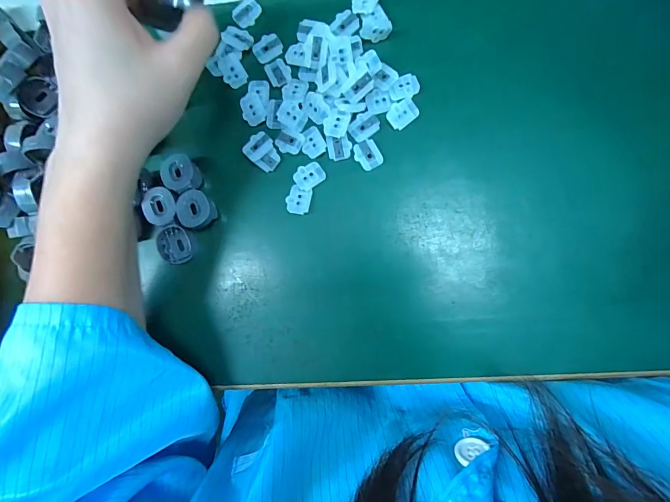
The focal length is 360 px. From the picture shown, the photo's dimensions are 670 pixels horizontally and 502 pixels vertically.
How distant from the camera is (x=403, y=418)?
0.24 metres

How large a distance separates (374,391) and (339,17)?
0.951ft

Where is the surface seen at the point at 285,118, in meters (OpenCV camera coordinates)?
(-0.037, -0.098, 0.263)

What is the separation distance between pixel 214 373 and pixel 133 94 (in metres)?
0.19

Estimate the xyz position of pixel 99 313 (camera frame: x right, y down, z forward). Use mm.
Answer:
(-129, 34, 195)

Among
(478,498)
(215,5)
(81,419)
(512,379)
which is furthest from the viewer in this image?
(215,5)

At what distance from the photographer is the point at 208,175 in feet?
0.91

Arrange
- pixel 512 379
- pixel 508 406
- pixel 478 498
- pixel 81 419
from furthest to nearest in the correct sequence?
1. pixel 512 379
2. pixel 508 406
3. pixel 81 419
4. pixel 478 498

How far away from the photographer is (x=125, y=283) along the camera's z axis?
0.21m

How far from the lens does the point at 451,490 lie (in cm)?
17.6

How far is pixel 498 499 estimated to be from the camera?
178 millimetres

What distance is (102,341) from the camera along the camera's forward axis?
19.1 cm

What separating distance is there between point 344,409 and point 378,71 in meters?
0.24

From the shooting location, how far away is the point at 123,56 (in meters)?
0.17

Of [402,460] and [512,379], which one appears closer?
[402,460]

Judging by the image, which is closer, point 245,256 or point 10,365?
point 10,365

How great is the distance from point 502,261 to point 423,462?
0.21 metres

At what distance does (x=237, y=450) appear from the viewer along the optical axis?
0.24 metres

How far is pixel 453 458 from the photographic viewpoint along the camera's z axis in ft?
0.64

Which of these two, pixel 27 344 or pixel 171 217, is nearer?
pixel 27 344

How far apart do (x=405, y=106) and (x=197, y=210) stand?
169 millimetres

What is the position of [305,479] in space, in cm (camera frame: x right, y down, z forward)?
(-1.7, 13.1, 20.5)

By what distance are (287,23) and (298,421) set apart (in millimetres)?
287
